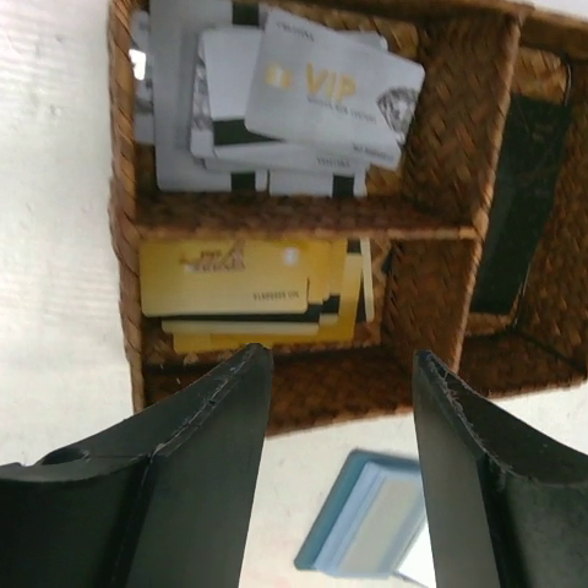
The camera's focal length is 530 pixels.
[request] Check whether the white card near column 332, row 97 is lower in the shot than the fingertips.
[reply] no
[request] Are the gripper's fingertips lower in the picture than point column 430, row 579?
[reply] no
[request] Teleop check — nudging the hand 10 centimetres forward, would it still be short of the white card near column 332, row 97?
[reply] yes
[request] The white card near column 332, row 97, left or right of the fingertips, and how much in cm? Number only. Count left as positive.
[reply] +0.9
